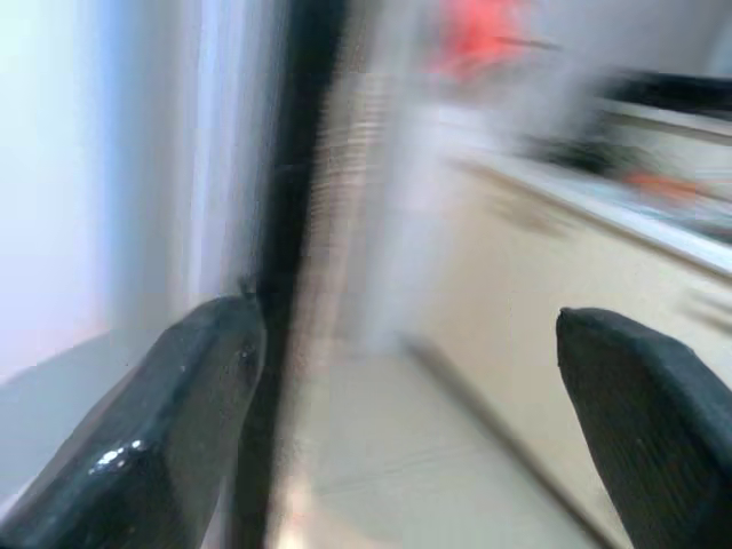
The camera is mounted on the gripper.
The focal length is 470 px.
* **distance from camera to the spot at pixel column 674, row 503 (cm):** 6.4
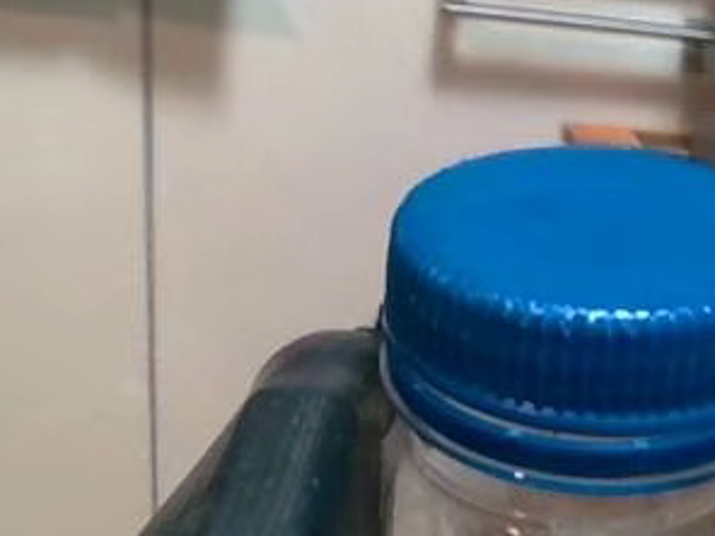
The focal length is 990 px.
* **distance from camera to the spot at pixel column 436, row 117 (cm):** 69.7
